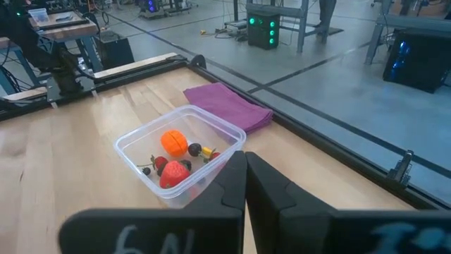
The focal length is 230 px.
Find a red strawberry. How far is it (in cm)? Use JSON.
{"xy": [176, 173], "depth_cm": 34.8}
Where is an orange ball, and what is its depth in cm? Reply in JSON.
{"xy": [174, 143], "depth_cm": 41.0}
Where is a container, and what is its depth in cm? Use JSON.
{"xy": [207, 130], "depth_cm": 44.6}
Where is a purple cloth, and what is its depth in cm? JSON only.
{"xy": [210, 96], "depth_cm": 59.6}
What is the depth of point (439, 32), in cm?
213.1
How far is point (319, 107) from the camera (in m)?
2.114
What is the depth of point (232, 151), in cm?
34.6
